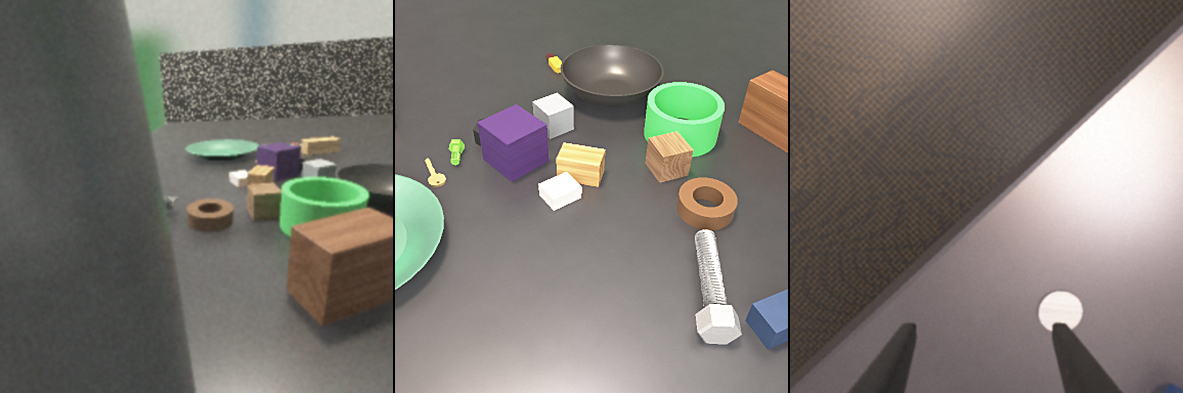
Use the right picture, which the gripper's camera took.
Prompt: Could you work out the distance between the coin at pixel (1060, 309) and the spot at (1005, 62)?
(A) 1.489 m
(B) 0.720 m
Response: B

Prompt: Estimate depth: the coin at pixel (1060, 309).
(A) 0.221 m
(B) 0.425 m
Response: A

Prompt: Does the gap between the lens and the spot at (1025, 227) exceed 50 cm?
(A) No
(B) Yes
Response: A

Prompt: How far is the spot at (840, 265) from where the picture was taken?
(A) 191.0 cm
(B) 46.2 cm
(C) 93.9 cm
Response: C

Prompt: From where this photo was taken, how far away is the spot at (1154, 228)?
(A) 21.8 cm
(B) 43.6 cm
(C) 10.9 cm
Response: A

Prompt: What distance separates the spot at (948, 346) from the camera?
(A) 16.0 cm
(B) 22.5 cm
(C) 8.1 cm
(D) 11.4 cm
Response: B

